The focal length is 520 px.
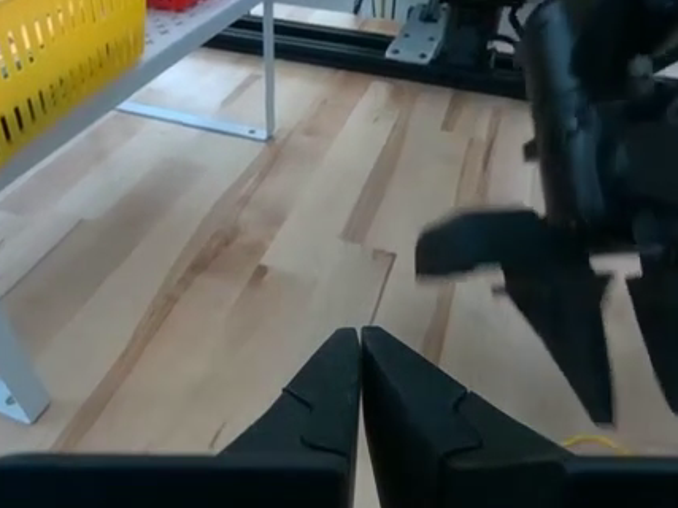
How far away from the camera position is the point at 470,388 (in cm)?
28.9

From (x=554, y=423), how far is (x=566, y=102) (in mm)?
164

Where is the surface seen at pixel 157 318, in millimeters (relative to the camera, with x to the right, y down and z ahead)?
(-112, 40, 313)

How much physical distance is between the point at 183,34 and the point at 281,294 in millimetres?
169

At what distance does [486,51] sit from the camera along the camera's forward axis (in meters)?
0.552

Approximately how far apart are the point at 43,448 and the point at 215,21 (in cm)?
26.8

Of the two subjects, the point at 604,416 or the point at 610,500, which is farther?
the point at 604,416

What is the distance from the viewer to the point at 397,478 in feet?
0.256

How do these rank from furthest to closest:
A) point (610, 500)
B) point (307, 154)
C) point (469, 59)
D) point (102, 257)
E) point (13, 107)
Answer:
1. point (469, 59)
2. point (307, 154)
3. point (102, 257)
4. point (13, 107)
5. point (610, 500)

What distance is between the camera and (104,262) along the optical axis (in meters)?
0.346

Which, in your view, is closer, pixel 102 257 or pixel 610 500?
pixel 610 500

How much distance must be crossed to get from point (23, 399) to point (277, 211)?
8.35 inches

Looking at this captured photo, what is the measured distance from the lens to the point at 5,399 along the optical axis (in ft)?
0.864

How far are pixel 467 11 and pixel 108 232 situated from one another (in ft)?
1.365

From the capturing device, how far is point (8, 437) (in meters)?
0.251

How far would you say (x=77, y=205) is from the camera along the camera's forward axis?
0.389 meters

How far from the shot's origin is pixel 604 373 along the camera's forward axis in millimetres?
225

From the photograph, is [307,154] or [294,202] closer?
[294,202]

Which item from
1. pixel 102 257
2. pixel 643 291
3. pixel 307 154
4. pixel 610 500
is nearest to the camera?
pixel 610 500

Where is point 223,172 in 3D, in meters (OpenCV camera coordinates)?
(-0.098, -0.069, 0.432)

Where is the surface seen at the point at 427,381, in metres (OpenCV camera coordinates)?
(0.013, 0.019, 0.079)

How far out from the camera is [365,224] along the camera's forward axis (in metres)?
0.390

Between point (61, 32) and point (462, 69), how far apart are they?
1.460 ft
